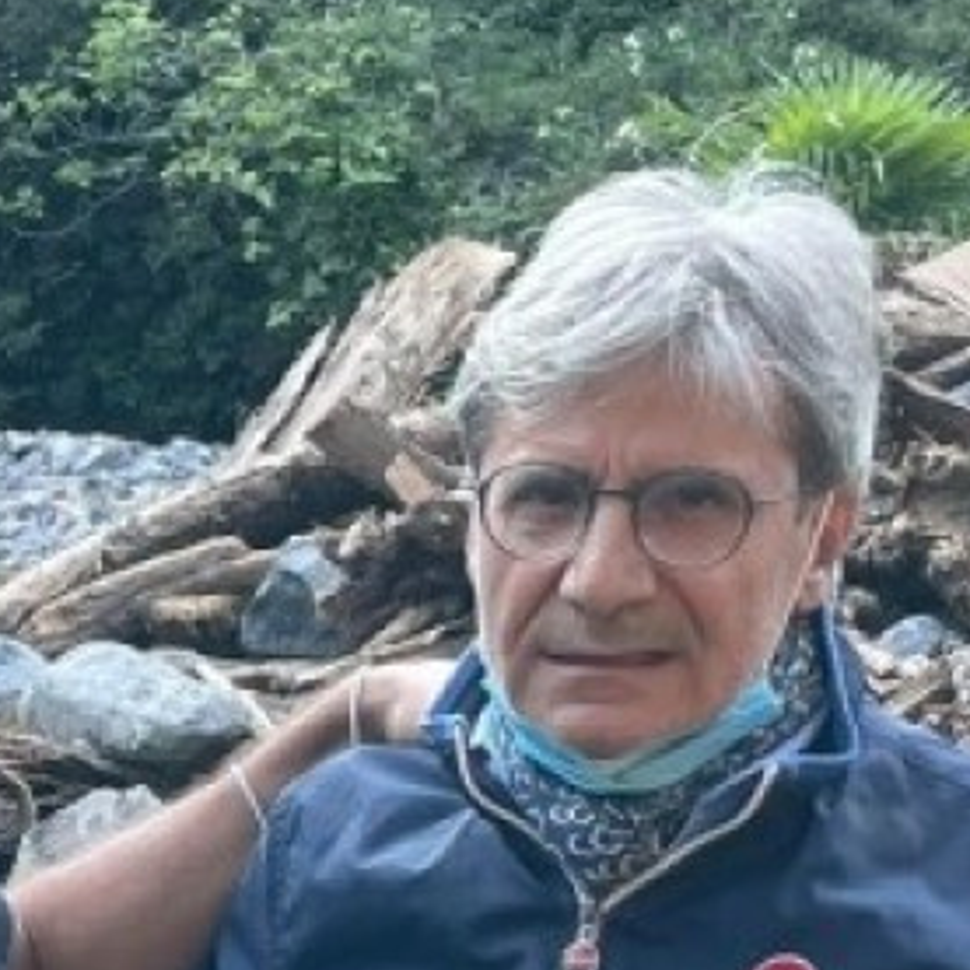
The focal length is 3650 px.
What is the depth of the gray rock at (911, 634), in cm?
619.5
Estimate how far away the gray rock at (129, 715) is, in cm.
583.6
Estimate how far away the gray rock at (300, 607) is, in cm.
662.5
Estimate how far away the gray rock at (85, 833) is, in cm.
553.5
